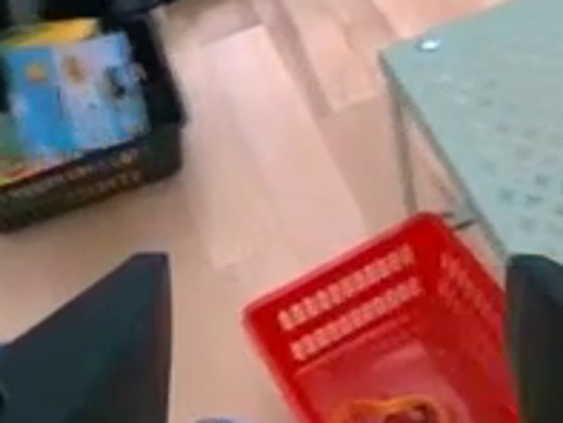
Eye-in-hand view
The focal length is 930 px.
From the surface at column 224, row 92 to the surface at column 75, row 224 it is 5.3 inches.
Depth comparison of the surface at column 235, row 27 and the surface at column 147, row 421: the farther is the surface at column 235, row 27.
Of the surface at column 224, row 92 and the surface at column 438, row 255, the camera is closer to the surface at column 438, row 255.
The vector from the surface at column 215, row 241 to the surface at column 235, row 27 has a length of 7.4 inches.
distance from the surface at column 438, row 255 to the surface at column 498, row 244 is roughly 4.8 inches
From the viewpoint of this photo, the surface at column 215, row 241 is 21.8 inches away.
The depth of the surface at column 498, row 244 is 13.9 inches.
